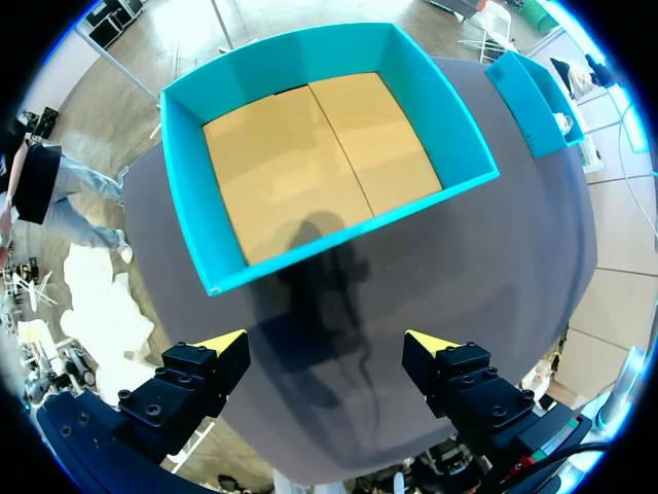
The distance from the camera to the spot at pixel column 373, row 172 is 13.0 inches.
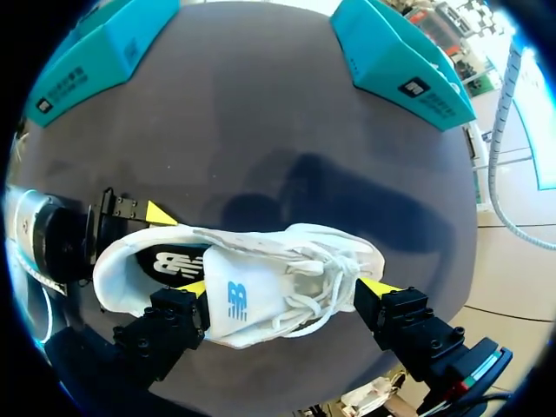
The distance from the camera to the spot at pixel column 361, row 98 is 10.5 inches.
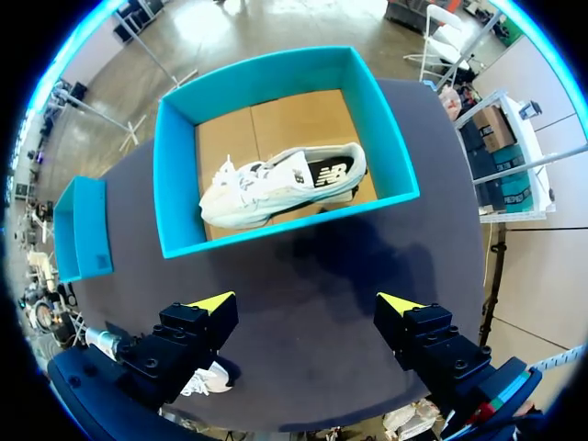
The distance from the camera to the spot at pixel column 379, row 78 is 14.8 inches.
